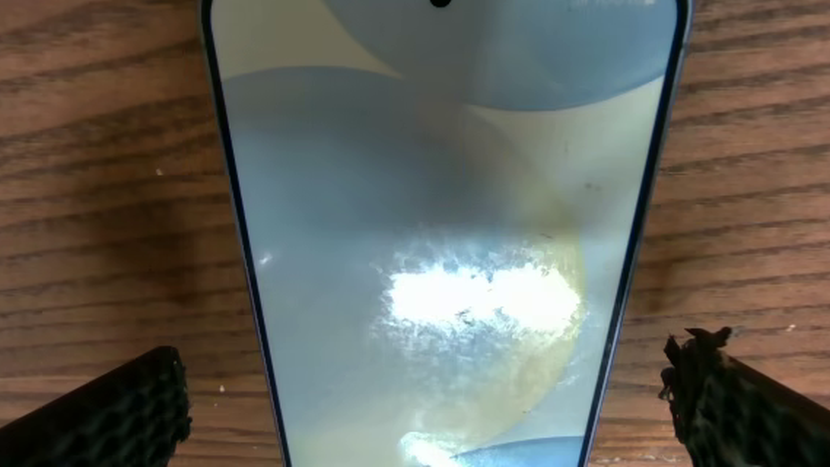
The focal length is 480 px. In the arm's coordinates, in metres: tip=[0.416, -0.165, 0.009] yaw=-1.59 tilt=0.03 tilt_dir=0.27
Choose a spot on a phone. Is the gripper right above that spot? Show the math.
Phone: at (442, 86)
Spot straight below the gripper: (412, 351)
Error right in the image ≈ 0.005 m
Error up in the image ≈ 0.055 m
Image right, in the arm's axes = (cos(yaw), sin(yaw)) = (cos(-1.59), sin(-1.59)) = (-0.019, -1.000)
Image up, in the arm's axes = (-sin(yaw), cos(yaw)) = (1.000, -0.019)
Move = error right * image right + error up * image up = 0.005 * (-0.019, -1.000) + 0.055 * (1.000, -0.019) = (0.055, -0.006) m
New position = tip + move = (0.416, -0.165) + (0.055, -0.006) = (0.471, -0.171) m
Length of the move = sqrt(0.055^2 + (-0.006)^2) = 0.055 m
Lined up (within 0.02 m)? 0.055 >= 0.02, so no
